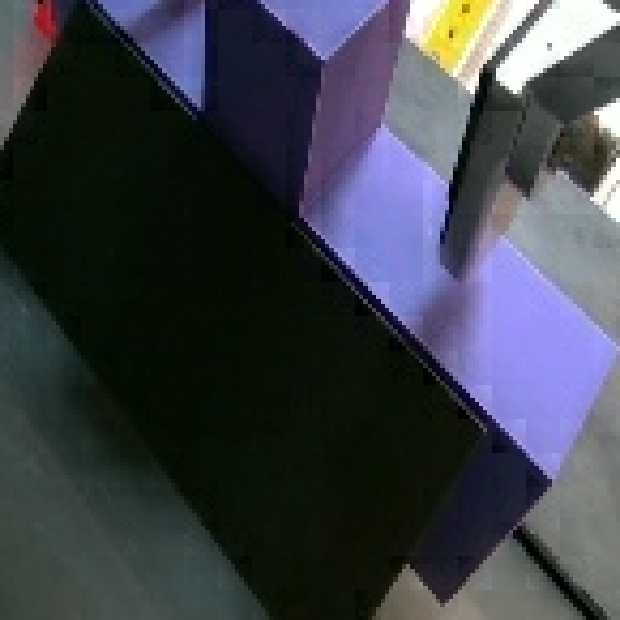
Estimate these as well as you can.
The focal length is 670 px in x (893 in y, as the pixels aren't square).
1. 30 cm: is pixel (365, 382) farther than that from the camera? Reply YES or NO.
NO
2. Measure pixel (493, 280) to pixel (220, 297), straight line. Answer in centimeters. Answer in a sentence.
The actual distance between pixel (493, 280) and pixel (220, 297) is close to 5.7 cm.
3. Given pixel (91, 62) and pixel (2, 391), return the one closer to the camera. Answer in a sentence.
Of pixel (2, 391) and pixel (91, 62), the one nearer the lens is pixel (2, 391).
